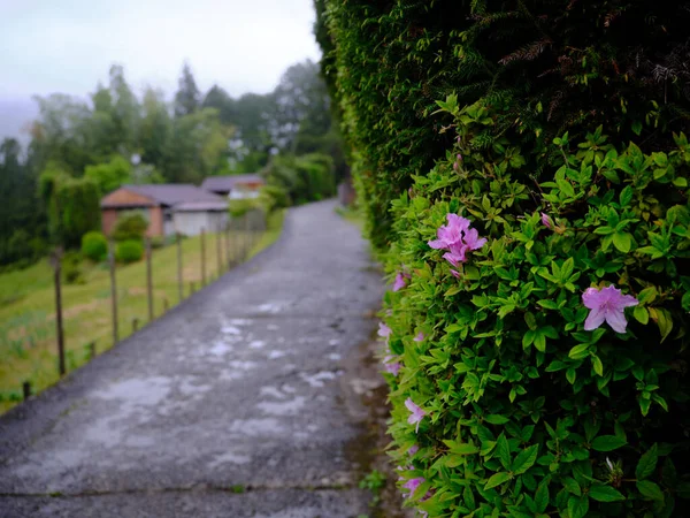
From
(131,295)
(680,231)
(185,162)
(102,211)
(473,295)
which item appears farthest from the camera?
(185,162)

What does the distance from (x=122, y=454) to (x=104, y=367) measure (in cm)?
228

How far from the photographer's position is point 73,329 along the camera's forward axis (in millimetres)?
10500

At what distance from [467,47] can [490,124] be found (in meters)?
0.32

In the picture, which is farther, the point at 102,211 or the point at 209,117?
the point at 209,117

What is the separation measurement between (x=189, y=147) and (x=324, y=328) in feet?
218

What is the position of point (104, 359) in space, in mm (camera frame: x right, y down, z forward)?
(-2812, 1174, 6441)

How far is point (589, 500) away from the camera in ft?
5.94

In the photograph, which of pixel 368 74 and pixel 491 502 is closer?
pixel 491 502

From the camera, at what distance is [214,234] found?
35.8m

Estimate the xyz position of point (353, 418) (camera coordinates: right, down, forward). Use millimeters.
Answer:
(73, 1345, 4660)

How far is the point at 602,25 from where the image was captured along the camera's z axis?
6.21 ft

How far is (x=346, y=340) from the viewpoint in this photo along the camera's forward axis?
702cm

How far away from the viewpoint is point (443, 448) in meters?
2.08

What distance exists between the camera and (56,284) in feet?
19.1

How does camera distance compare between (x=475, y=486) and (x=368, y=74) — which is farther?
(x=368, y=74)

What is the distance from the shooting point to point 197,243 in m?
30.4

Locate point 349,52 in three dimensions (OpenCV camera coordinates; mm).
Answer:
(21, -1054, 2818)

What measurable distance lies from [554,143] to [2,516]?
12.1ft

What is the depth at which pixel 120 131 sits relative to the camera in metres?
62.7

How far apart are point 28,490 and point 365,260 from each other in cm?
1126

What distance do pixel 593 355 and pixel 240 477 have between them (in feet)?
9.35

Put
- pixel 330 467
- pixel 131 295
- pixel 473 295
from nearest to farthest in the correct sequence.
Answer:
pixel 473 295
pixel 330 467
pixel 131 295
